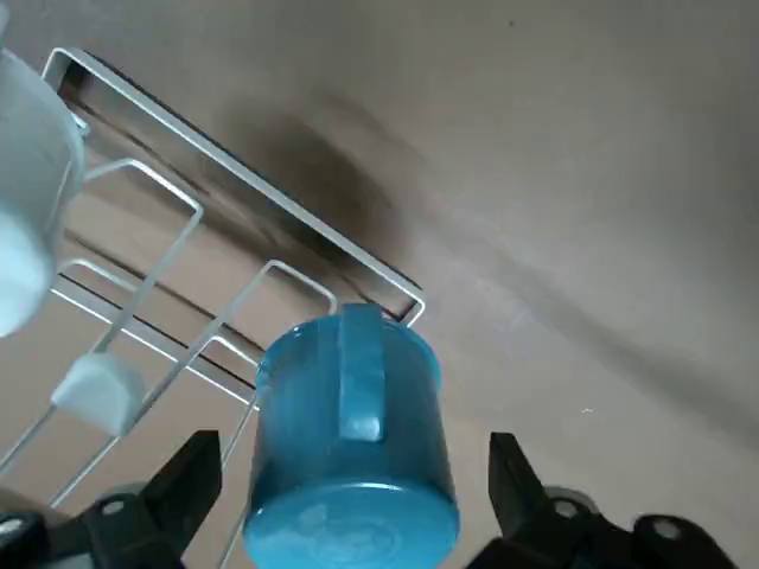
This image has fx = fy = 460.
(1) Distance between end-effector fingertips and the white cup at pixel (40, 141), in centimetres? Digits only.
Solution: 13.5
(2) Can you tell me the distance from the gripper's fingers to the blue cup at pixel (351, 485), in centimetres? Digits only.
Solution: 3.5
